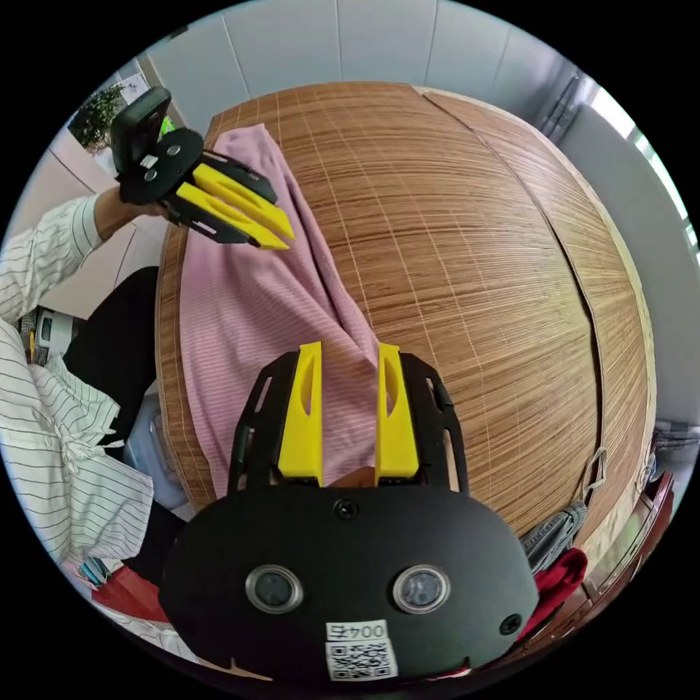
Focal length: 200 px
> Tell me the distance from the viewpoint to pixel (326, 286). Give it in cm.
Around 28.2cm
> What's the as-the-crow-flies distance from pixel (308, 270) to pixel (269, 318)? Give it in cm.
Around 9.0cm
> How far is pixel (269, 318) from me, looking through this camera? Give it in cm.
Around 27.1cm
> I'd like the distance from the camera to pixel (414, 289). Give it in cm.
Around 30.0cm
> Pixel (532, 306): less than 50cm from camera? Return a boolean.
True
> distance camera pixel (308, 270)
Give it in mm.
Around 278mm
